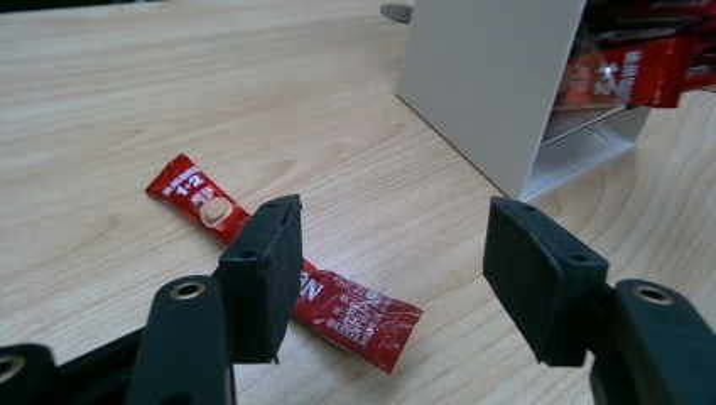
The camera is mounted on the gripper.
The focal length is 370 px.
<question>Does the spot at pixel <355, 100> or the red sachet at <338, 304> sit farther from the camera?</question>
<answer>The spot at pixel <355, 100> is deeper.</answer>
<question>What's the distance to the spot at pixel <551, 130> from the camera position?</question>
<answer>Roughly 19.1 cm from the viewpoint.</answer>
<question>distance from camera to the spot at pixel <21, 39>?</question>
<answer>Around 25.4 cm.</answer>
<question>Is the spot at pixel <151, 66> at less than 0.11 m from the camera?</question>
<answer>nope</answer>
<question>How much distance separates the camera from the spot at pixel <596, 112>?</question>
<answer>It's 16.7 cm away.</answer>
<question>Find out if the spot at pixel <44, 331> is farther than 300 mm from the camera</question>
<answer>nope</answer>
